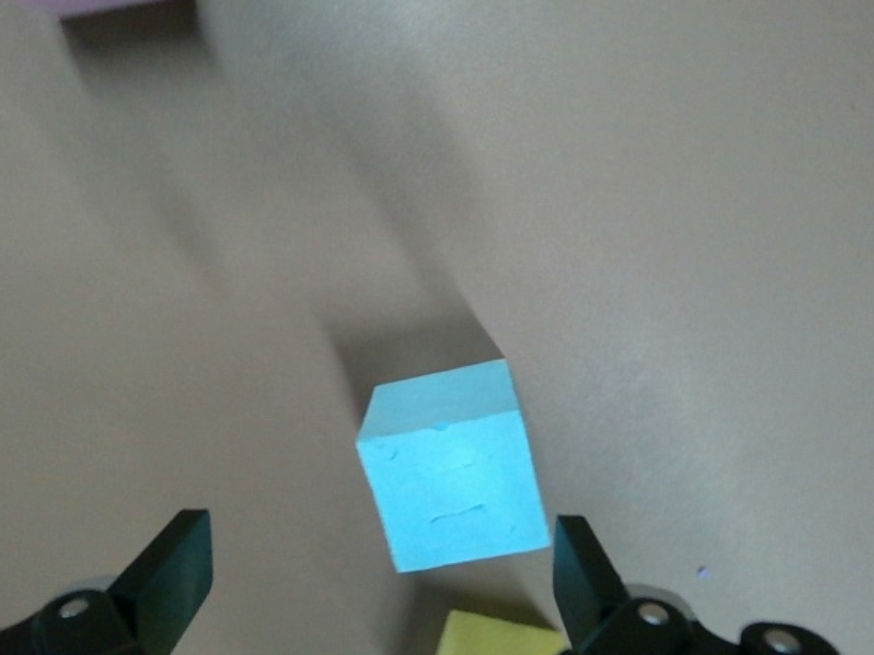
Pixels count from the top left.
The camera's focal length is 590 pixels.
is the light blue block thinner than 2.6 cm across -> nope
